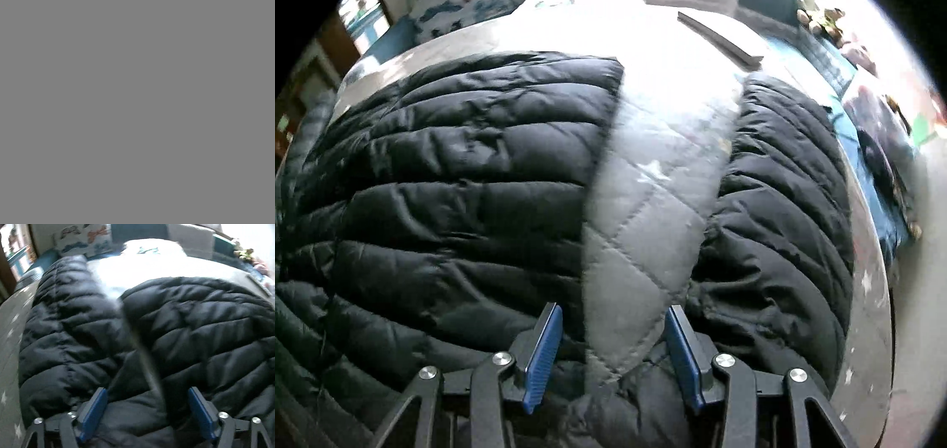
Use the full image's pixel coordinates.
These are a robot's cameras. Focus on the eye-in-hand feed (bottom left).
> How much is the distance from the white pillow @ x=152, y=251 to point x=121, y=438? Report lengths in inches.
41.0 in.
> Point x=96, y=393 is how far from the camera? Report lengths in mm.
86 mm.
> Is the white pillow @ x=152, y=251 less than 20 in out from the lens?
No.
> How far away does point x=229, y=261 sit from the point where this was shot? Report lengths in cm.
121.7 cm.
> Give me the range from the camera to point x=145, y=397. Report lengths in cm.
10.2 cm.
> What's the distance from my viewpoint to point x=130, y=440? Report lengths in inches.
2.7 in.
